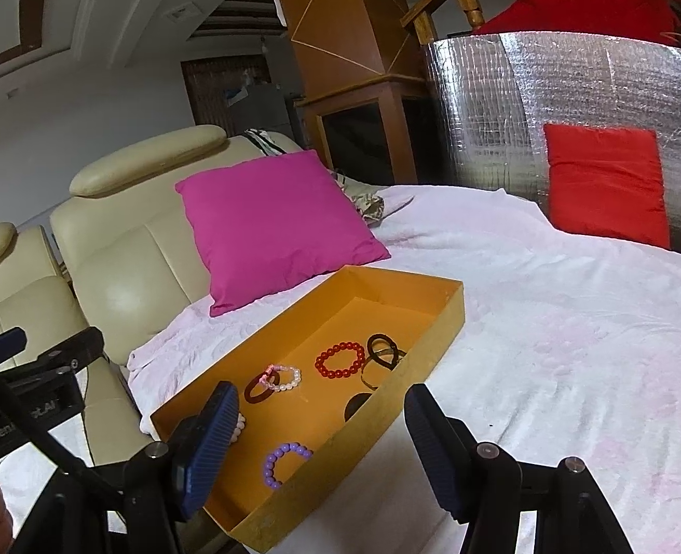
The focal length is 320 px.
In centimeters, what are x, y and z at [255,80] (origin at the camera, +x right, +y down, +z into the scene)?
(-129.0, -318.8, 431.0)

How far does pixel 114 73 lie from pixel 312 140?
387.9 cm

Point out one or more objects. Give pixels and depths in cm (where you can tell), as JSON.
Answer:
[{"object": "dark ring", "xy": [273, 380]}, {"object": "orange tray", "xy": [422, 372], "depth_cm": 32.1}, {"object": "magenta cushion", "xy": [277, 221], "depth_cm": 65.2}, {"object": "red cushion", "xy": [606, 180]}]

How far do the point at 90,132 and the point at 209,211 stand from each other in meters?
3.887

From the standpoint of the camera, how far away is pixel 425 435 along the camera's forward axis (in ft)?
0.303

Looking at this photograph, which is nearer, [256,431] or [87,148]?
[256,431]

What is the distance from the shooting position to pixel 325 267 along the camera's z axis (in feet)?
2.145

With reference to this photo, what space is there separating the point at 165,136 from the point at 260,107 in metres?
3.906

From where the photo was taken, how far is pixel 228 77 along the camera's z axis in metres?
3.959

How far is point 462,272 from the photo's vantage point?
551 mm

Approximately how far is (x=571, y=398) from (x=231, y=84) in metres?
5.220

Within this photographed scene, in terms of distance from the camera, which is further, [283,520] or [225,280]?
[225,280]

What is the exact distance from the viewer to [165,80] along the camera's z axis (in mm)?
3339

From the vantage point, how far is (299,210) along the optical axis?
0.676 metres

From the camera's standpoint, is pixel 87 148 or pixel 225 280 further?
pixel 87 148

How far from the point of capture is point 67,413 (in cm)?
8.3

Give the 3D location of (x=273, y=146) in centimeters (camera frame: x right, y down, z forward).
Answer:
(-23.2, -46.8, 105.6)

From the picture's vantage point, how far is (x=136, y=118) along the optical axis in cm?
317.8
